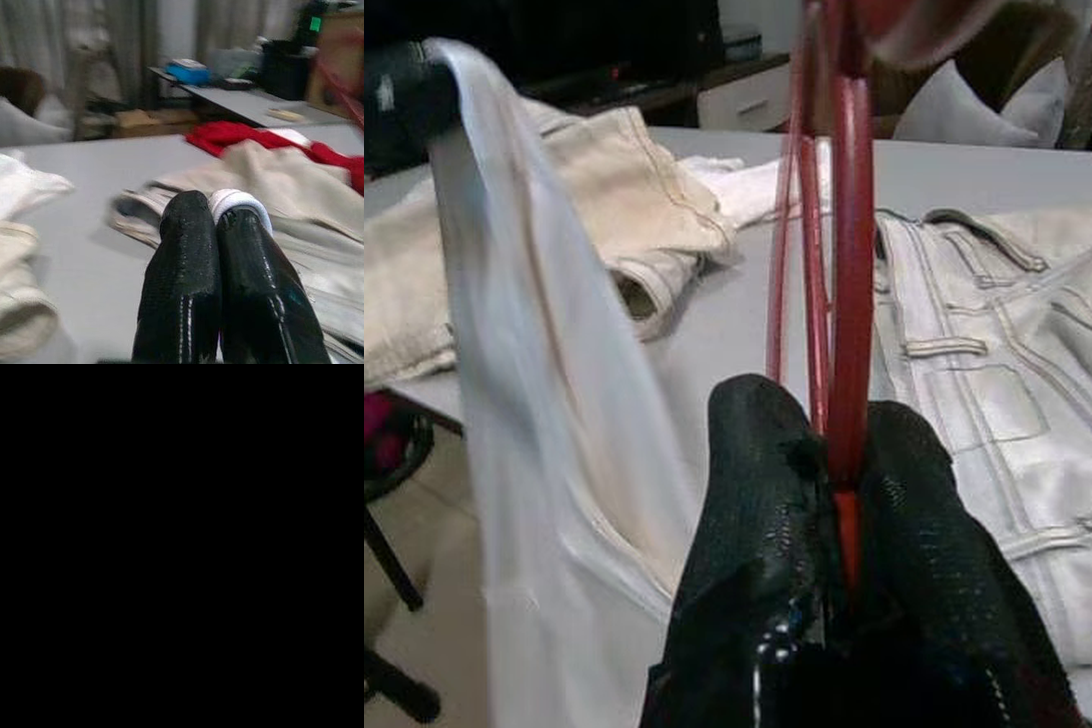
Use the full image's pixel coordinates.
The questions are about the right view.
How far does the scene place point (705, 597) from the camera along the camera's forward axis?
62mm

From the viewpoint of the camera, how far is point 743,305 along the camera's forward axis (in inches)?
20.60

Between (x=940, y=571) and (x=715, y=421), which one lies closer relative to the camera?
(x=940, y=571)

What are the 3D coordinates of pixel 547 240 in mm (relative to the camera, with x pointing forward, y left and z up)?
(255, 67, 46)

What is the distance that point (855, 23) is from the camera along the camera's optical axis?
0.065 meters

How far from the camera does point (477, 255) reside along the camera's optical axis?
250 mm

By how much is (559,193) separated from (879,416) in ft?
0.683

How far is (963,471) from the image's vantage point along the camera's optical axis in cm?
31.1

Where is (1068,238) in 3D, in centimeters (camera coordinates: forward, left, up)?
(44.8, -23.6, 8.7)

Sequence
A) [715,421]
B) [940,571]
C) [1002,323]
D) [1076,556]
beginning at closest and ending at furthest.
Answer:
[940,571]
[715,421]
[1076,556]
[1002,323]

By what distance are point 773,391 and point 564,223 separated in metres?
0.192

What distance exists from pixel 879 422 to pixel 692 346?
0.400 metres

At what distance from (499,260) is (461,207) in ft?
0.073

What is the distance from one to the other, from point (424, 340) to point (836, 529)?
19.18 inches

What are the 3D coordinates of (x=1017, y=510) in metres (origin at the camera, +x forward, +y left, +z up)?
(0.263, -0.118, -0.060)

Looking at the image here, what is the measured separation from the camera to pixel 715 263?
596mm

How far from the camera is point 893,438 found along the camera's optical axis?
0.078 meters

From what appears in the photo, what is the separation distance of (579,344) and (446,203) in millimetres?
68

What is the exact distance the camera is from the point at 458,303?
0.259m

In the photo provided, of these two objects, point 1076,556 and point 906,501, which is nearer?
point 906,501

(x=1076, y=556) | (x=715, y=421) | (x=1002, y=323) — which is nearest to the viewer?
(x=715, y=421)

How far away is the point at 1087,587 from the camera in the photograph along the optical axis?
0.225m

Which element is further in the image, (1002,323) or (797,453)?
(1002,323)
